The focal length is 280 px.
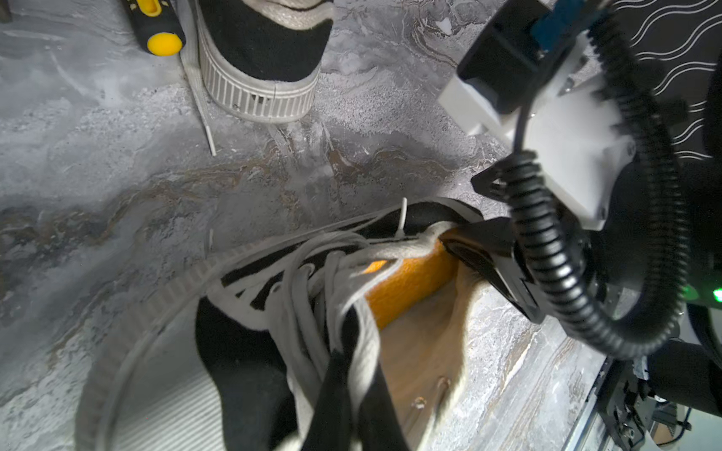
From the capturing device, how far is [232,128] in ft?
0.61

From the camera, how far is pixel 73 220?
15.0 cm

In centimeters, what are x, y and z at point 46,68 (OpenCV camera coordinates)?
(-17.5, -8.1, 14.8)

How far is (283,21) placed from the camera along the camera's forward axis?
0.431 feet

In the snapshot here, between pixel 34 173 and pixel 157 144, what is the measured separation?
0.06 metres

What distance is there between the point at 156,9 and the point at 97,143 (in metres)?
0.08

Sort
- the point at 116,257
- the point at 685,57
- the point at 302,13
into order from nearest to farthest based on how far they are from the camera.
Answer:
1. the point at 302,13
2. the point at 116,257
3. the point at 685,57

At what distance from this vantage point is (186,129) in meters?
0.18

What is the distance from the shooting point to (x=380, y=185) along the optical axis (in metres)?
0.23

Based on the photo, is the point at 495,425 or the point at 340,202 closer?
the point at 340,202

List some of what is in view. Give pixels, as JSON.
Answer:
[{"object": "insole", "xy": [410, 282]}]

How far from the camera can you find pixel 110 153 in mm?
158

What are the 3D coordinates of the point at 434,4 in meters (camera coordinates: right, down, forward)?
(0.076, -0.214, 0.280)

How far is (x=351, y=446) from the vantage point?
0.07 meters

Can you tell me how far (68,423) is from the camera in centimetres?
14.4

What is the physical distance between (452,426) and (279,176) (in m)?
0.23

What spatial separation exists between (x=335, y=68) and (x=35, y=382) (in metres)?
0.25

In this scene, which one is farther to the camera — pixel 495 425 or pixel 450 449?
pixel 495 425
